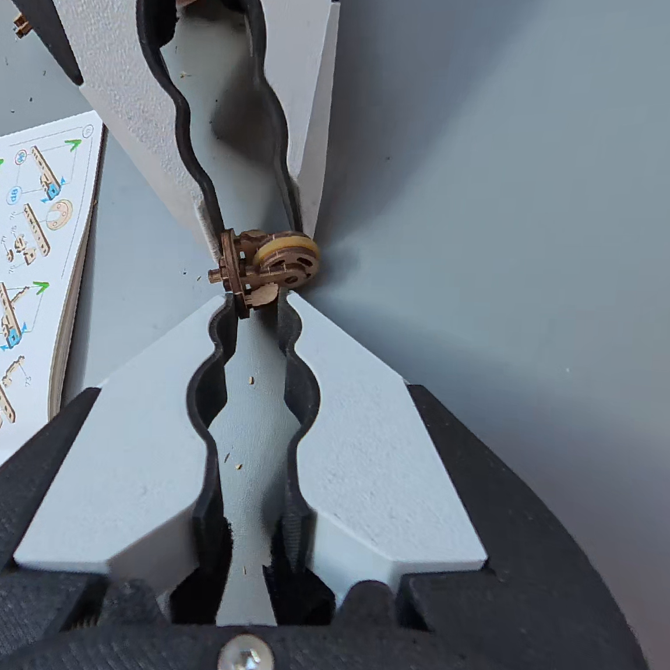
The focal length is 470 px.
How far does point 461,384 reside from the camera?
138 millimetres

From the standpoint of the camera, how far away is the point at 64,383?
173mm

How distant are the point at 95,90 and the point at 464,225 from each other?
111mm

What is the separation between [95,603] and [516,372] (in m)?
0.114

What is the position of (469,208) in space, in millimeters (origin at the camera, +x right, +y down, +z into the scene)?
(38, -38, 149)

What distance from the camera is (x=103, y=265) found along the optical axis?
0.593ft

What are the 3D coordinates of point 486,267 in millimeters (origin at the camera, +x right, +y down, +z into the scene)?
(42, -20, 144)

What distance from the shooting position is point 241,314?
0.463 ft

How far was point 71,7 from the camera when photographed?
109 mm

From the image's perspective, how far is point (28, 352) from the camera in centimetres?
17.1

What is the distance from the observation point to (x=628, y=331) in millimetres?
132

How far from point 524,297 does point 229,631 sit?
0.382 ft

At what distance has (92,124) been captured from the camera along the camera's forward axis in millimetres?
198

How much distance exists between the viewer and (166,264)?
6.80 inches

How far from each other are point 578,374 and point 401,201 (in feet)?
0.231

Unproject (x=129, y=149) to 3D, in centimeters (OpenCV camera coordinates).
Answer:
(-5.9, -5.3, 12.6)
